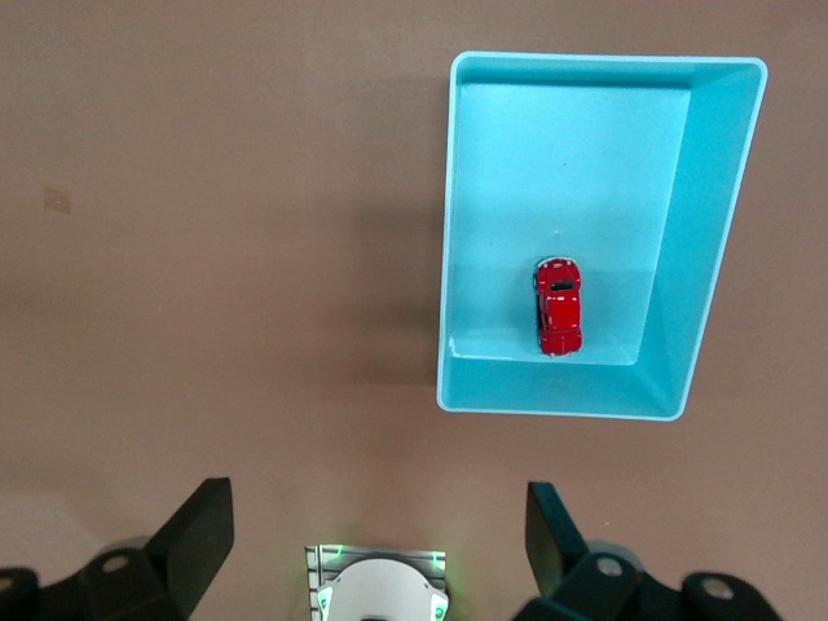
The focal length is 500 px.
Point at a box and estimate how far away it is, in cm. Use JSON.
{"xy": [672, 259], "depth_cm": 50.6}
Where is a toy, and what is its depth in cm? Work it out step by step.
Location: (560, 304)
Endpoints: (558, 258), (558, 355)
Size in pixels = 355 − 258 = 97 px
Real size ≈ 10.6 cm
Distance = focal length × real size ÷ size in pixels = 500 × 10.6 ÷ 97 = 54.6 cm
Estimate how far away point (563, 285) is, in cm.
51.9
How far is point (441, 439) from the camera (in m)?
0.629
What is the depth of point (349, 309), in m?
0.572
